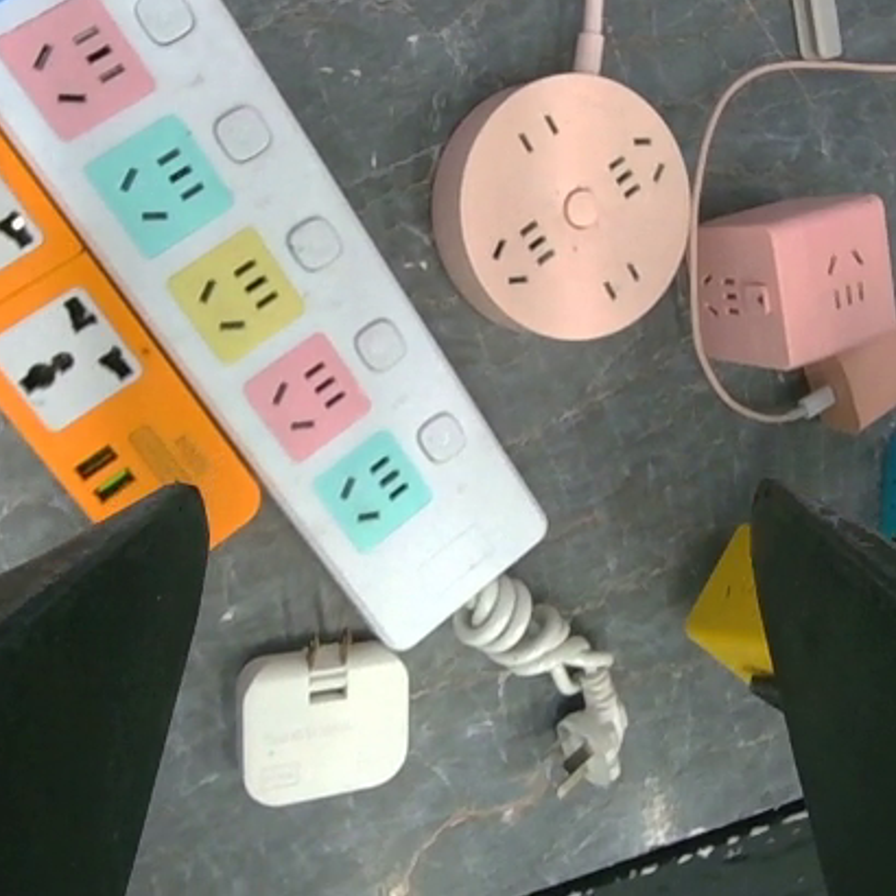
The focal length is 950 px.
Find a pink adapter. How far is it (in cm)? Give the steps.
Position in the image: (796, 291)
Edge pixels: (699, 296), (890, 272)
Apparent size = sqrt((890 - 699)^2 + (296 - 272)^2) = 193 px
Real size: about 7.7 cm
Distance from the camera = focal length * real size / apparent size = 950 * 7.7 / 193 = 37.9 cm
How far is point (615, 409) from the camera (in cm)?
41.3
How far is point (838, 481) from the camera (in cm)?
47.2
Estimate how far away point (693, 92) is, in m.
0.407
